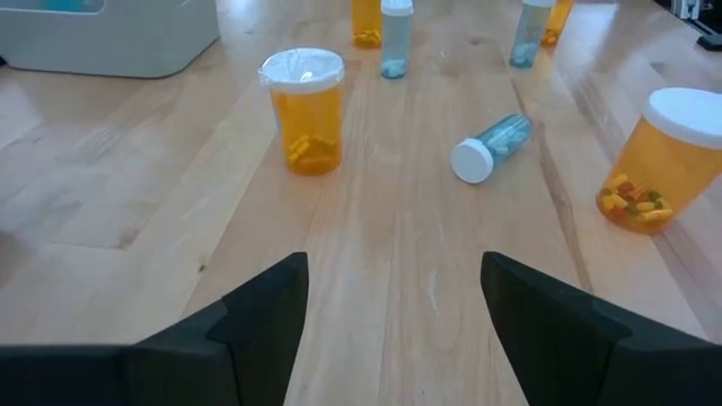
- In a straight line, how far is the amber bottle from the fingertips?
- 12.3 centimeters
